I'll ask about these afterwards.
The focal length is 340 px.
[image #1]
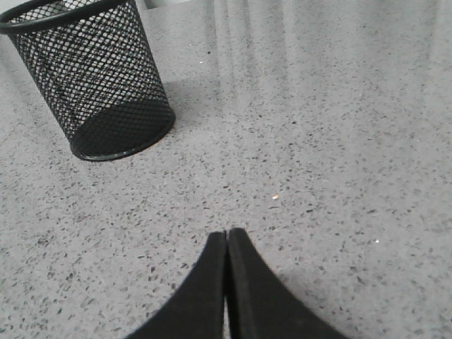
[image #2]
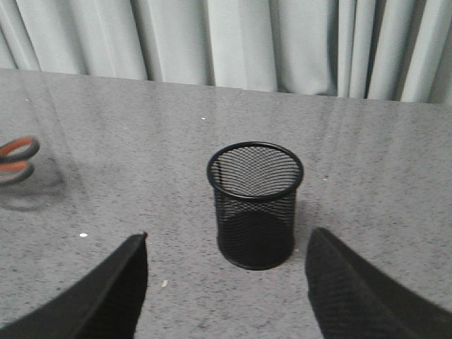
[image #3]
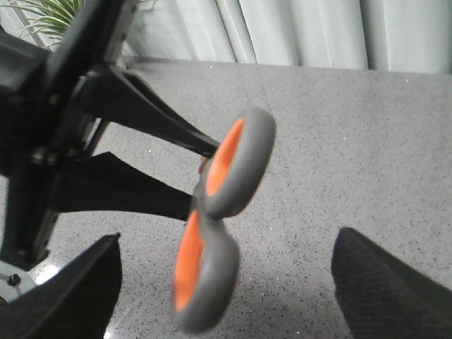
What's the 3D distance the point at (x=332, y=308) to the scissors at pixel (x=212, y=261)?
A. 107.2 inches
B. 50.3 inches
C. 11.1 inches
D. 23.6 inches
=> C.
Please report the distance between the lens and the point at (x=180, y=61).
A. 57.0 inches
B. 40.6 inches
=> B.
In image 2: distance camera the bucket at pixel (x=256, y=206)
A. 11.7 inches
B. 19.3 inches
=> A.
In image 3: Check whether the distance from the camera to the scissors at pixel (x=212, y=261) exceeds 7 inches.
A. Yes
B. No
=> B.
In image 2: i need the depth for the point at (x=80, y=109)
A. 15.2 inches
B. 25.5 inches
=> B.
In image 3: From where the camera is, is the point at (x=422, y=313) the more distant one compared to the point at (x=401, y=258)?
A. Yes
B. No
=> B.
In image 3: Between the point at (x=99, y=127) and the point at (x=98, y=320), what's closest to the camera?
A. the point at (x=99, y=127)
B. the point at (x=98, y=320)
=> B.
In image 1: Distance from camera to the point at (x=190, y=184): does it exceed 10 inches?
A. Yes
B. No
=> B.
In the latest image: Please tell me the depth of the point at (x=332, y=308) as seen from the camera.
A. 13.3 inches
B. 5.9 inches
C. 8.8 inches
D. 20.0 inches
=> A.
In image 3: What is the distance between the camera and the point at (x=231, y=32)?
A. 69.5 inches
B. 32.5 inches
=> B.
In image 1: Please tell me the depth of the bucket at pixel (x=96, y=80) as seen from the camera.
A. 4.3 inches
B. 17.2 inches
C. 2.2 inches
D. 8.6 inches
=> D.
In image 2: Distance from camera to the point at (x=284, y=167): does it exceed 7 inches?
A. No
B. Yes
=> B.
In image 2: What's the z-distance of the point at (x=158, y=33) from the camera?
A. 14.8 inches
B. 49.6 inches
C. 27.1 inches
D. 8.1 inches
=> C.
